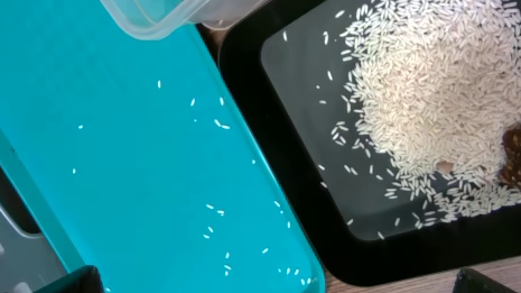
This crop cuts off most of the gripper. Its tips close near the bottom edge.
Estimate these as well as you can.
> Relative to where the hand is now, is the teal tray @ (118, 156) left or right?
Left.
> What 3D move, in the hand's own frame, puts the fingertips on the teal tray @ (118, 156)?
14.9 cm to the left, 7.2 cm down, 23.4 cm forward.
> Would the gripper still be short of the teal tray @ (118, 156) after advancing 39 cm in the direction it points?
No.
